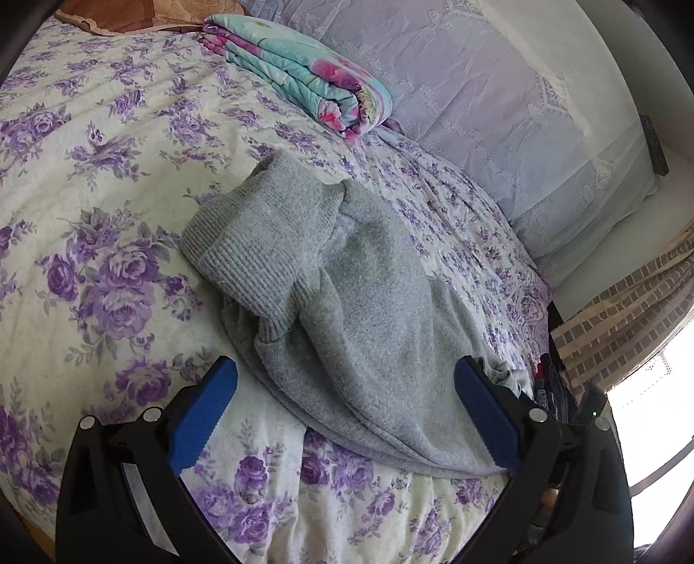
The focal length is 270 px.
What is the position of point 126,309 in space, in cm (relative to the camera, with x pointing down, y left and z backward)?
(1.0, 9.0, -8.3)

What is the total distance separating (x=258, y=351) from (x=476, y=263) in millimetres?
750

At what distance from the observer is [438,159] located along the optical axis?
74.5cm

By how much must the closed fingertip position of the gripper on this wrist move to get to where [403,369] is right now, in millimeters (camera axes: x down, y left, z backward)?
(23, -41, -42)

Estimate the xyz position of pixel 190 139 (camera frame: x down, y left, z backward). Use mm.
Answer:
(-120, 126, -168)

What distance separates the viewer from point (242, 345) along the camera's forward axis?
4.34 inches

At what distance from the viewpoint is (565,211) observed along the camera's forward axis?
75.0 cm

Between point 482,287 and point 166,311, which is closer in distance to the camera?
point 166,311

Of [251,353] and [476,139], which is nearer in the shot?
[251,353]

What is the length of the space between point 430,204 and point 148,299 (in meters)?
0.73

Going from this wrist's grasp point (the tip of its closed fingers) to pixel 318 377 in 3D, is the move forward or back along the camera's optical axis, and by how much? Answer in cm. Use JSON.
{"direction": "back", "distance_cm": 2.1}

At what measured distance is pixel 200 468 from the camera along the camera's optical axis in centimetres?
7.2

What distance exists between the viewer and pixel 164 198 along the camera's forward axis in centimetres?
12.5

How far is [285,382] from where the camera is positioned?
0.10 m

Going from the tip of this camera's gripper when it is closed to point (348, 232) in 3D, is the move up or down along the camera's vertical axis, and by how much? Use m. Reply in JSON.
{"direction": "up", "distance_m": 0.064}

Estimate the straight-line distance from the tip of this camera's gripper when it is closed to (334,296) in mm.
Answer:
35

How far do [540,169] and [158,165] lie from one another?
104.6cm

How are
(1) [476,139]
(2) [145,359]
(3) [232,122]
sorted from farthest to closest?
(1) [476,139] > (3) [232,122] > (2) [145,359]

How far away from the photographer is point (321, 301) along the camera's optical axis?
10.3 centimetres

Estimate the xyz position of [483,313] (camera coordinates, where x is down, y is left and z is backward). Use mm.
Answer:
(59, -296, -508)

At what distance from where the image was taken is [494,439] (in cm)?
6.9

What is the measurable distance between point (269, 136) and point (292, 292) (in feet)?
0.79

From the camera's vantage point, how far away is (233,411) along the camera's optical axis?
96mm

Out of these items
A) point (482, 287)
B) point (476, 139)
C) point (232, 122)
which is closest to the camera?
point (232, 122)

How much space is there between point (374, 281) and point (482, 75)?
0.91 m

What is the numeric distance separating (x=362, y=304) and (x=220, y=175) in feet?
0.46

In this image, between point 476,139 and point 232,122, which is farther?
point 476,139
